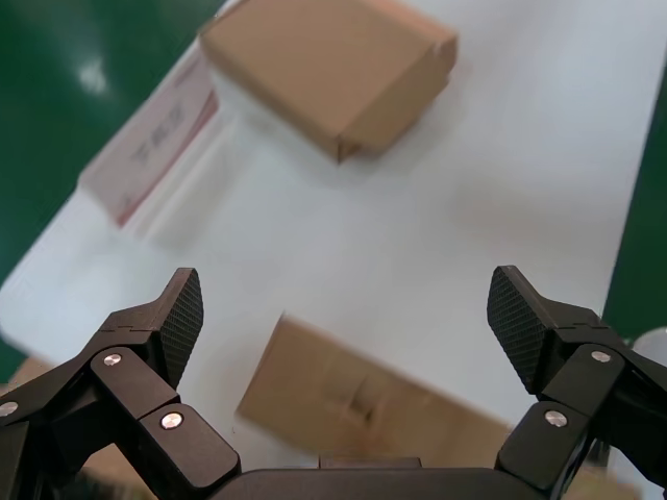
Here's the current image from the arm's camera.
the spot at pixel (x=173, y=255) depth from viewpoint (cm) ... 48.2
estimated depth of the spot at pixel (x=399, y=39) (cm) ... 50.4
d_depth(the spot at pixel (x=345, y=219), the spot at pixel (x=644, y=438)) (cm) ... 39.4
the spot at pixel (x=548, y=214) depth (from camera) (cm) ... 49.4
distant one of the spot at pixel (x=434, y=343), the spot at pixel (x=421, y=133) ... spot at pixel (x=421, y=133)
